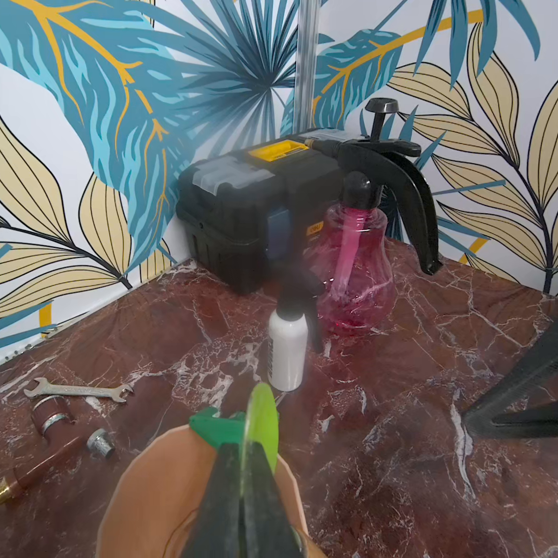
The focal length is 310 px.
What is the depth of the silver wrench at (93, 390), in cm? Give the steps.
Real size ≈ 12.7 cm
Edges: (36, 387), (125, 392)
Size in pixels = √((125 - 36)² + (392 - 387)²) = 89 px
Distance = focal length × real size / size in pixels = 310 × 12.7 / 89 = 44.2 cm
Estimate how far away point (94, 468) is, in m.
0.35
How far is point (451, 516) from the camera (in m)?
0.31
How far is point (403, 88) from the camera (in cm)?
62.6
